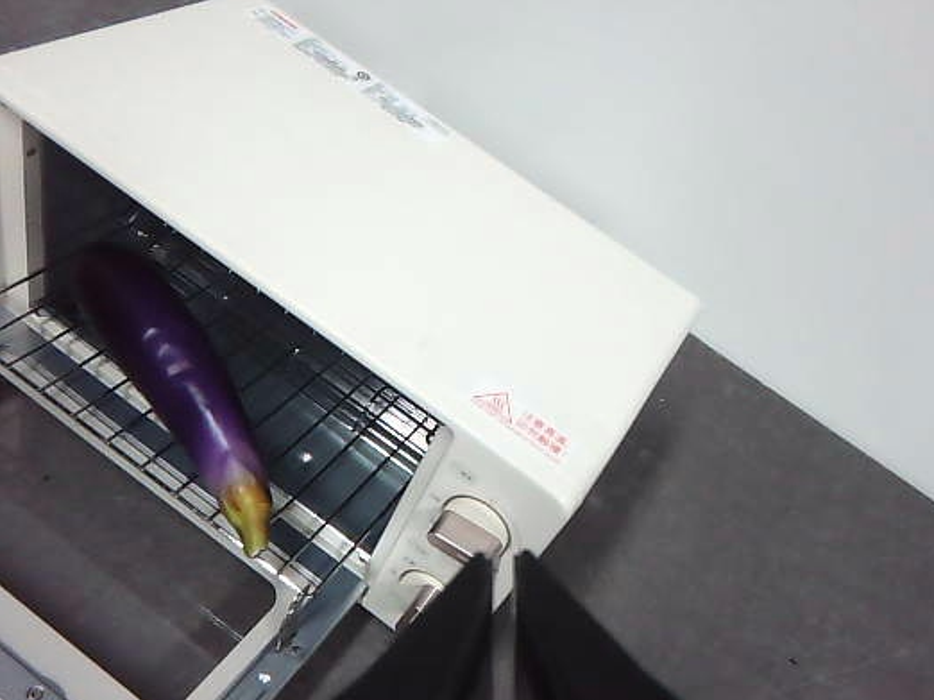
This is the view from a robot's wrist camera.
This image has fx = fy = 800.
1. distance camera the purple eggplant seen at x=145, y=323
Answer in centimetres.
Maybe 43.2 centimetres.
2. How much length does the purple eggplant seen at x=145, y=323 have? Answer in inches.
Probably 6.9 inches.
